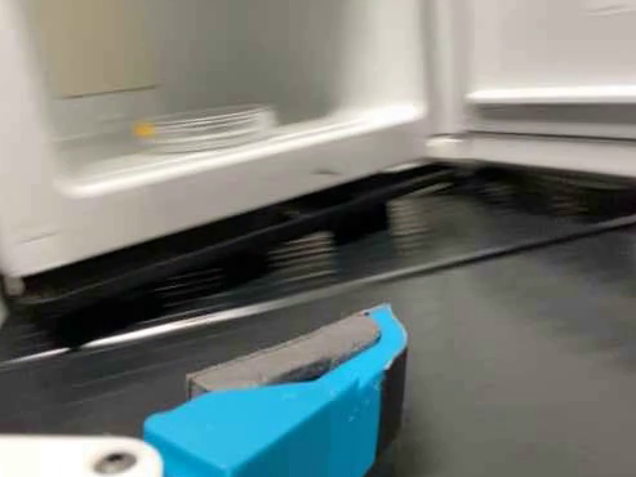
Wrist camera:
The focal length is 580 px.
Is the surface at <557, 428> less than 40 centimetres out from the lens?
Yep

